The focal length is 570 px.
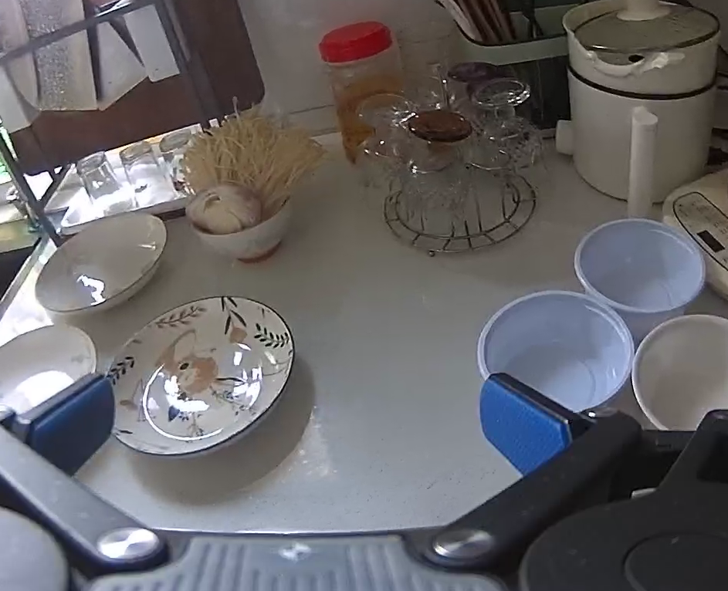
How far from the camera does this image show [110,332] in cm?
59.1

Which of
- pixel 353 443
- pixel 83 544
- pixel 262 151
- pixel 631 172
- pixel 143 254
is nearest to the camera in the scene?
pixel 83 544

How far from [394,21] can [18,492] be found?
759mm

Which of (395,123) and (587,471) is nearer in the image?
(587,471)

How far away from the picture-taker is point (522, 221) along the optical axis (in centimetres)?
59.2

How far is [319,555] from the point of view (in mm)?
56

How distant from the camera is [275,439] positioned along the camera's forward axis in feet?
1.50

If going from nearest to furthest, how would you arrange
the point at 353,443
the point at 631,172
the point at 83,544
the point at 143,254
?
the point at 83,544 < the point at 353,443 < the point at 631,172 < the point at 143,254

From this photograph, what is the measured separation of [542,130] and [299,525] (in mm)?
552

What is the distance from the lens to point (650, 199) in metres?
0.51

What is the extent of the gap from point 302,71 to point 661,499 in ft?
2.57

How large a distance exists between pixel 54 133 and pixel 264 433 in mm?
567

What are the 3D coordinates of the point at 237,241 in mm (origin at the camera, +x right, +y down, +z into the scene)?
(-130, -56, 578)

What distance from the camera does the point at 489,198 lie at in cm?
62.8

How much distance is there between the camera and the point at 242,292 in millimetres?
601

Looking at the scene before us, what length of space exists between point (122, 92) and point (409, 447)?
0.54 metres

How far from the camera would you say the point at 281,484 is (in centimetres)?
42.5

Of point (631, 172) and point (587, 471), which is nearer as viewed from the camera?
point (587, 471)

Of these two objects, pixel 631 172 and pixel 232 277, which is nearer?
pixel 631 172

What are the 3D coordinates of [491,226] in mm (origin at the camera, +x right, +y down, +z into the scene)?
(136, -72, 596)

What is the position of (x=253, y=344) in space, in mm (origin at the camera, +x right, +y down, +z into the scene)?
(-103, 47, 529)

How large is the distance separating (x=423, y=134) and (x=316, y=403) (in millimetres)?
256

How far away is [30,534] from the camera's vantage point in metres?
0.05
